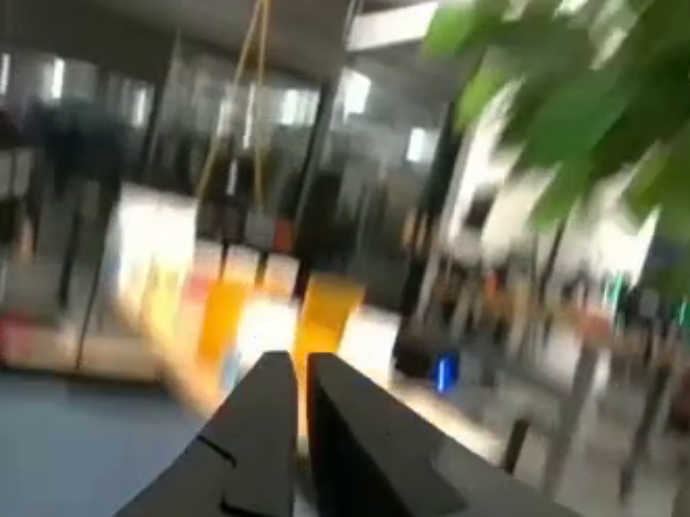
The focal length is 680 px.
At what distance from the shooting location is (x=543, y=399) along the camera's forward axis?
11.619ft

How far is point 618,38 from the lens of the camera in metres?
0.24

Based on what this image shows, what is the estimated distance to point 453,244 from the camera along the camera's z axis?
427.7 centimetres

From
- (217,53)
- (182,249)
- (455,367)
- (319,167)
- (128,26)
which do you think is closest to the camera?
(182,249)

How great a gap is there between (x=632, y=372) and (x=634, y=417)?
277 millimetres

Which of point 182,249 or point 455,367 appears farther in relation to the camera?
point 455,367

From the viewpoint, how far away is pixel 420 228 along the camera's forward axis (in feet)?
15.64

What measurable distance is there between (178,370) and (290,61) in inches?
168.31

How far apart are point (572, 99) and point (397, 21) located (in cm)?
478.0

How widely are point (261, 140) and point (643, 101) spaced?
4.32m

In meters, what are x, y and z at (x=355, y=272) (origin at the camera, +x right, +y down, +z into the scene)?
(0.053, 0.095, 4.778)

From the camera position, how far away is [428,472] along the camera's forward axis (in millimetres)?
70

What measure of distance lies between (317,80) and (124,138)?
136.0 cm

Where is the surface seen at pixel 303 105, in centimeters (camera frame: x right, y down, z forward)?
(-29.2, -101.7, 455.0)

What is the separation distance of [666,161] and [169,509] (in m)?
0.23

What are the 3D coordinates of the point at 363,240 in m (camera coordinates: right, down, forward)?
(0.110, -0.121, 4.792)

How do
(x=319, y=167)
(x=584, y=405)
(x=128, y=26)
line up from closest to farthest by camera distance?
(x=584, y=405) → (x=128, y=26) → (x=319, y=167)

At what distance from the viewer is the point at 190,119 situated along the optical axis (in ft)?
13.85

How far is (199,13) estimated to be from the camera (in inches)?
163.82

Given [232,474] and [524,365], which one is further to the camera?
[524,365]

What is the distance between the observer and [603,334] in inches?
128.09

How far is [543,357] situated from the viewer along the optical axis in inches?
140.60

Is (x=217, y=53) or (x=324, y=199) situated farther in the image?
(x=324, y=199)
